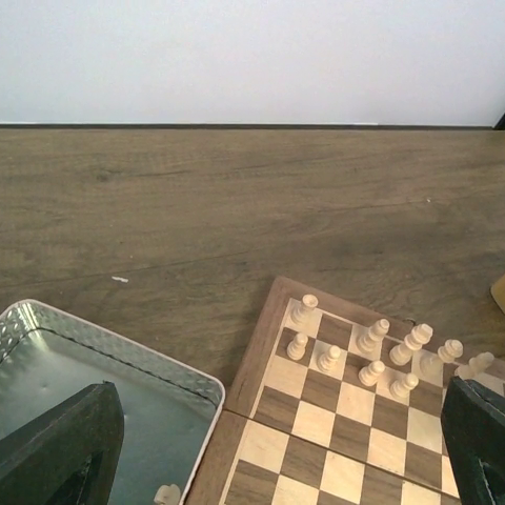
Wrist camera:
The sideways correction needed to align the end effector with the beige pawn at pixel 420,334 is 115mm right.
Depth-wise, along the approach, the small metal tray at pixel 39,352 lies in front of the fingers by 192mm.
Compared with the fingertips, the board at pixel 322,412 sits off to the side by 32mm right.
As shown by the wrist cam, the gripper reaches the board at pixel 322,412 in aim by moving down.
Looking down the gripper's axis, the fingertips are behind the board at pixel 322,412 by 174mm.
Depth-wise, along the approach, the beige pawn at pixel 420,334 lies in front of the fingers by 212mm.
